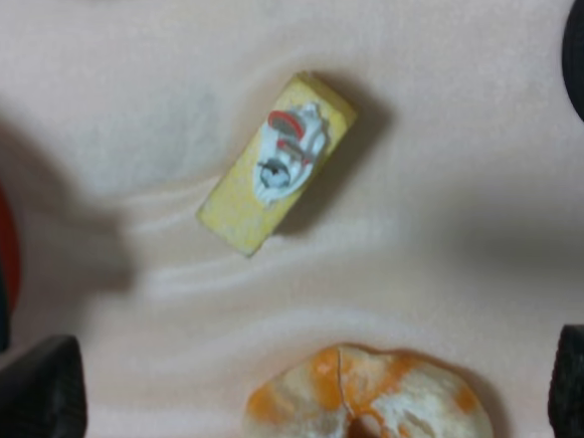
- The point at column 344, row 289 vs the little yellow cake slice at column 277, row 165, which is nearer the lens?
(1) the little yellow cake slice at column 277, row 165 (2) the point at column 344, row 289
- 1
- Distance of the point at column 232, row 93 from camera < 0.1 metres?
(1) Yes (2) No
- 2
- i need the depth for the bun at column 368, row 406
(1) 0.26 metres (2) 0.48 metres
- 1
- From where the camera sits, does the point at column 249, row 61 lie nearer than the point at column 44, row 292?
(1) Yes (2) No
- 1
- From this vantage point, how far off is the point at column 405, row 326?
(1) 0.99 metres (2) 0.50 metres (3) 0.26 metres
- 3
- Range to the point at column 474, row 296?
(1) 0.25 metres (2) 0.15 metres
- 1
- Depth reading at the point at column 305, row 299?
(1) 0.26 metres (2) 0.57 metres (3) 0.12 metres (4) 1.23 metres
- 1
